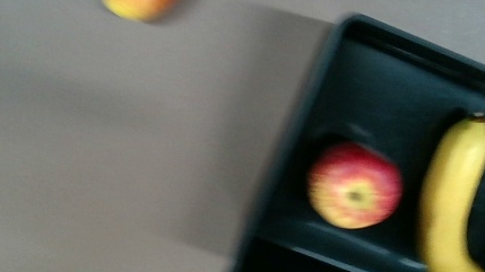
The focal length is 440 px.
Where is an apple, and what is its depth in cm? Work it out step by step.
Pixel: (354, 184)
Edges: (311, 166), (395, 208)
Size in the image = √((395 − 311)² + (208 − 166)²) = 94 px
True size ≈ 7.7 cm
Depth = focal length × true size ÷ size in the image = 440 × 7.7 ÷ 94 = 36.0 cm
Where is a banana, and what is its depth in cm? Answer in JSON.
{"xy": [457, 167], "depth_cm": 38.1}
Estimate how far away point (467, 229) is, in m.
0.435
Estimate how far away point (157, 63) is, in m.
0.406
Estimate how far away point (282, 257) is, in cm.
43.7
